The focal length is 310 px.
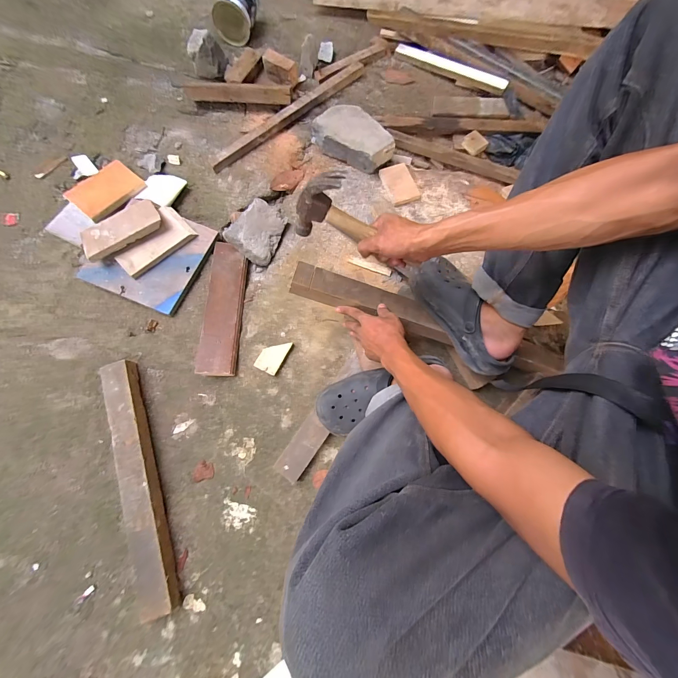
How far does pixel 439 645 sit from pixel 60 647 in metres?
0.80

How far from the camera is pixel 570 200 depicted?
0.33 metres

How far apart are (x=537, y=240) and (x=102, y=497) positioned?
91.3 cm

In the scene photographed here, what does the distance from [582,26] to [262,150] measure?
1074 mm

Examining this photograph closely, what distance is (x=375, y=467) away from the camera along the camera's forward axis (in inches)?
13.71

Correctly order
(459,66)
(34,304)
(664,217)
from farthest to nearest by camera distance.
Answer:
(459,66) > (34,304) > (664,217)

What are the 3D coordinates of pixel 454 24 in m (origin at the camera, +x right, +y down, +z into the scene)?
(0.337, -0.919, 0.900)

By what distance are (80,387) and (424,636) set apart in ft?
2.69

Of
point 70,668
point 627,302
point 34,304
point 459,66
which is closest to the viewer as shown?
point 627,302

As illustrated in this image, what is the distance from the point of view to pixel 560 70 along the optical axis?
0.98 meters

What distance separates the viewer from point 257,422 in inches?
27.31

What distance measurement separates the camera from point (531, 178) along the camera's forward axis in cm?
46.9

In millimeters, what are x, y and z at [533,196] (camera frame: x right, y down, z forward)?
(226, -165, 357)

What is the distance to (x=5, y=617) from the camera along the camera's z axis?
1.978 feet

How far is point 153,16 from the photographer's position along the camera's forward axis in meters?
0.96

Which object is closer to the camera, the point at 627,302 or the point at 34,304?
the point at 627,302

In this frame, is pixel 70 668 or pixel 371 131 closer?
pixel 70 668

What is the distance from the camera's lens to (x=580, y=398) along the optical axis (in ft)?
1.05

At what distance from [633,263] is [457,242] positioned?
0.19 meters

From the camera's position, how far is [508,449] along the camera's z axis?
0.26 meters

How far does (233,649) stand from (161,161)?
3.724 feet

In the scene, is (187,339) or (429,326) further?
(187,339)

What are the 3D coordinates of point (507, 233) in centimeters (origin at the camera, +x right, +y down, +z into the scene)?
(20.9, -13.1, 38.3)
